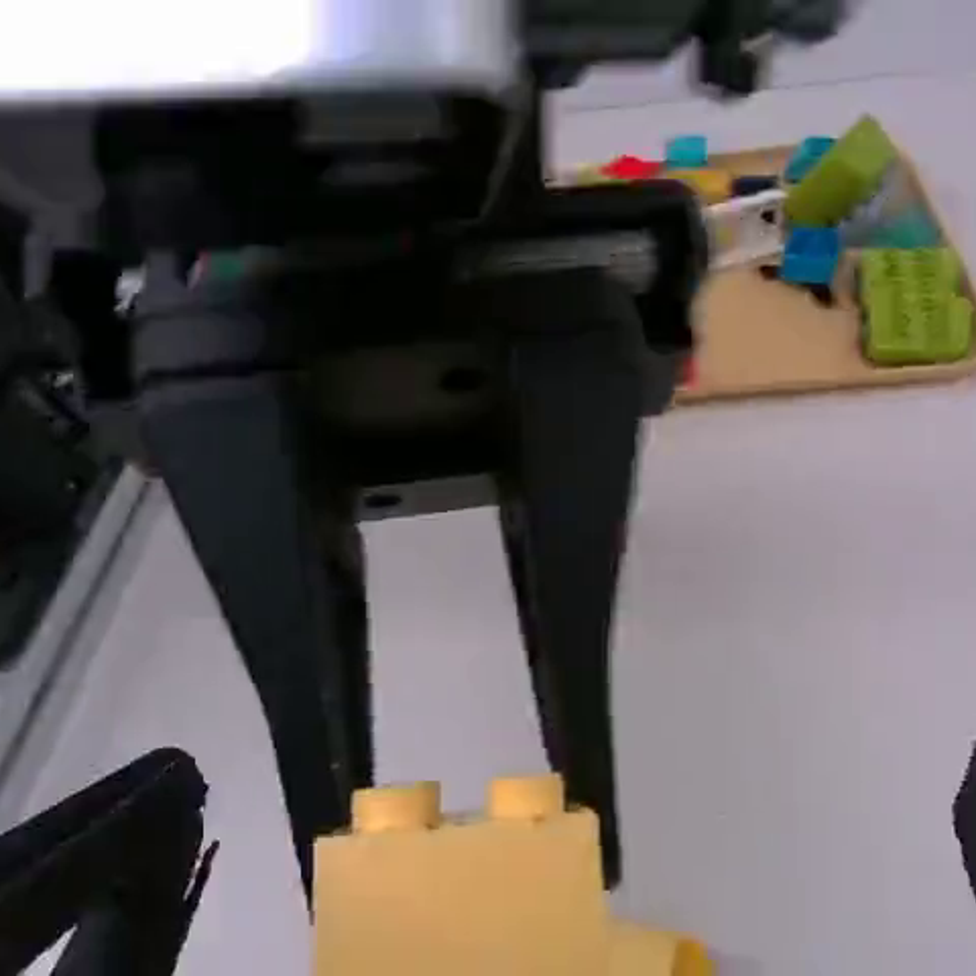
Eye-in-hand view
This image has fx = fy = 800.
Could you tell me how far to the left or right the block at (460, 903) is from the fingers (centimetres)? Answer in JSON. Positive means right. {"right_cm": -1.4}
